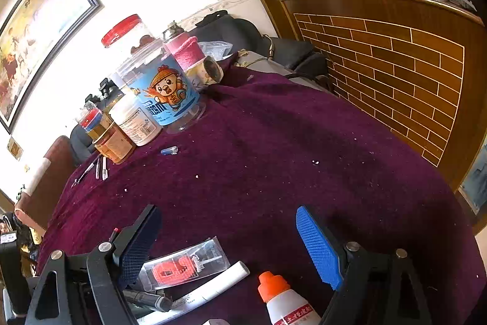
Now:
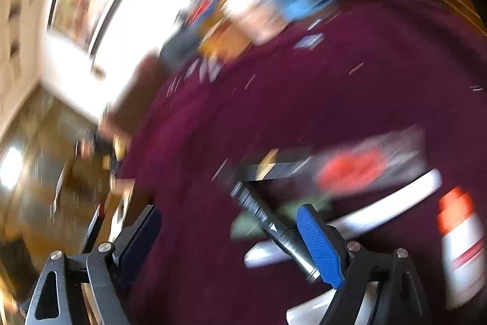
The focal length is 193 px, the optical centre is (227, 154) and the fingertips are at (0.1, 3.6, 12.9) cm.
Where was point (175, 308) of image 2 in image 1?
out of view
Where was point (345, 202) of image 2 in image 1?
[178, 288]
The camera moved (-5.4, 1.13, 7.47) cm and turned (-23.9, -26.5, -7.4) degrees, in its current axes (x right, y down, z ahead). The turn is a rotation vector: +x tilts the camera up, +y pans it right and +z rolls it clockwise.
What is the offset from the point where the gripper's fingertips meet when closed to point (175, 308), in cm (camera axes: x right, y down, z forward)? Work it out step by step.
Same point in image 1: out of view, so can't triangulate
Depth ≈ 16.3 cm
Right of the camera ≈ -6.0 cm
Down from the camera ≈ 17.8 cm
Offset = (right, down, depth) − fingertips = (-6.0, 17.8, 16.3) − (0.1, 3.6, 12.9) = (-6.1, 14.2, 3.4) cm
Between the fingers? no
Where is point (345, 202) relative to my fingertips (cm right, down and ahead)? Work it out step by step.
Same point in image 1: (178, 288)
Lens distortion: too large to triangulate
Depth ≈ 11.1 cm
Right of the camera ≈ 8.0 cm
Down from the camera ≈ 3.3 cm
Offset = (right, down, depth) − fingertips = (8.0, 3.3, 11.1) − (0.1, 3.6, 12.9) = (7.9, -0.3, -1.8) cm
Between the fingers? no
